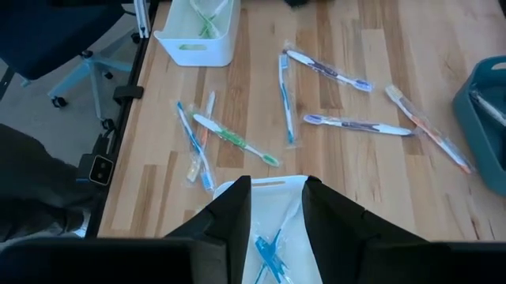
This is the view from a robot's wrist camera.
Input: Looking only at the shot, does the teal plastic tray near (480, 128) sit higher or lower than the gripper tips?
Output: higher
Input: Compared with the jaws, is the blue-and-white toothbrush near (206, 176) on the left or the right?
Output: left
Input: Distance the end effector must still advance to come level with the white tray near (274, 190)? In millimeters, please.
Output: 233 mm
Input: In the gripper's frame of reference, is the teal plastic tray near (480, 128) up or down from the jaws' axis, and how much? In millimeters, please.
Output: down: 53 mm
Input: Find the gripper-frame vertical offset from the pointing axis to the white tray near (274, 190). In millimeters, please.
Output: down: 141 mm
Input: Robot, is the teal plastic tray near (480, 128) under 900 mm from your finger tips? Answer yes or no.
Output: yes
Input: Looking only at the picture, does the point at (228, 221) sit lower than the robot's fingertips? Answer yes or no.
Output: yes
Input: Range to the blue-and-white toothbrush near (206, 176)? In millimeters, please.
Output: 423 mm
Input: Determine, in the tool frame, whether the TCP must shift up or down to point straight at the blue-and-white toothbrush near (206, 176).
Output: down
